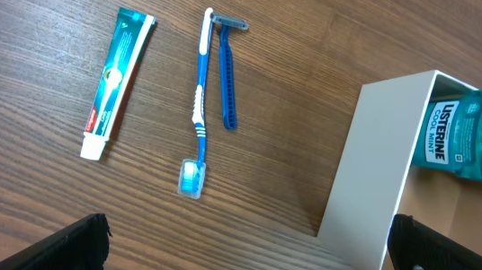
Turning the photo 90 degrees so its right edge becomes the bottom, would the blue-green bottle at (x=478, y=132) be above or below the gripper? below
Should the camera swing right or left to carry the blue-green bottle at (x=478, y=132) away from the centre of the view? left
